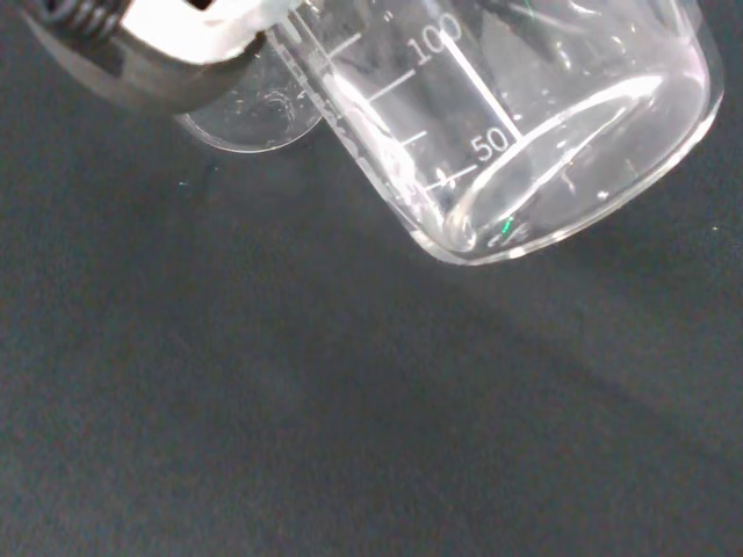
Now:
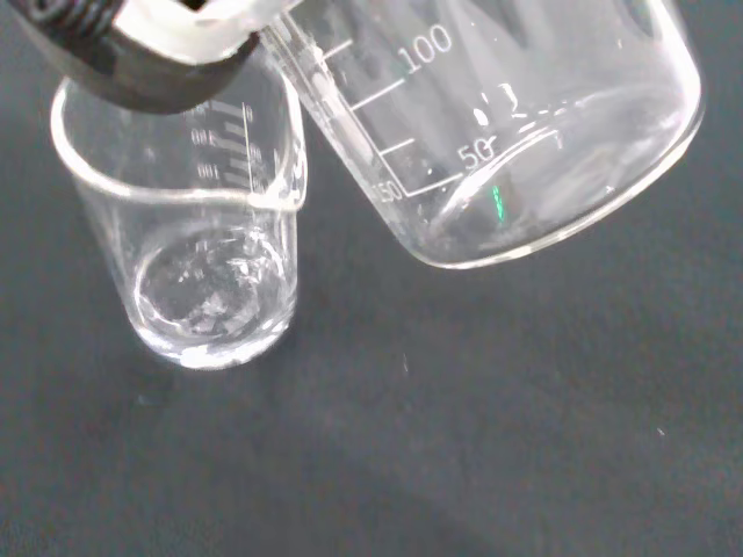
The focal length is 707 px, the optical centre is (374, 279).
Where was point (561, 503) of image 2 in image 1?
[597, 296]
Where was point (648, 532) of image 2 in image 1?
[681, 326]
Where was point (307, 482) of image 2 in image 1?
[344, 271]
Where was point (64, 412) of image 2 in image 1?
[100, 195]
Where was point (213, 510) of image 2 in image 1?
[254, 294]
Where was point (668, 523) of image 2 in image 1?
[703, 319]
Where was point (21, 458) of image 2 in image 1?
[63, 240]
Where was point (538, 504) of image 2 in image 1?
[573, 297]
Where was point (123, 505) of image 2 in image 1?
[168, 287]
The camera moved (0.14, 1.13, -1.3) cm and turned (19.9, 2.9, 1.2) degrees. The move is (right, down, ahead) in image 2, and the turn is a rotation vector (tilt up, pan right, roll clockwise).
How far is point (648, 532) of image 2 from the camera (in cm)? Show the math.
Match in image 1: (681, 326)
Lens distortion: small
Corrected for the turn = (681, 326) rotated by (-19.9, -2.9, -1.2) degrees = (667, 579)
Shift in y = 579 − 532 = 47 px
Pixels from centre = 579 − 279 = 300 px
Depth = (focal length × move down − pixels from centre × move ahead) ÷ shift = (707 × 1.13 − 300 × (-1.3)) ÷ 47 = (798.91 − (-390)) ÷ 47 = 1188.91 ÷ 47 = 25.3 cm
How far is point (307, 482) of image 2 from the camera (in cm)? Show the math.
Match in image 1: (344, 271)
Lens distortion: small
Corrected for the turn = (344, 271) rotated by (-19.9, -2.9, -1.2) degrees = (307, 527)
Shift in y = 527 − 482 = 45 px
Pixels from centre = 527 − 279 = 248 px
Depth = (focal length × move down − pixels from centre × move ahead) ÷ shift = (707 × 1.13 − 248 × (-1.3)) ÷ 45 = (798.91 − (-322.4)) ÷ 45 = 1121.31 ÷ 45 = 24.9 cm
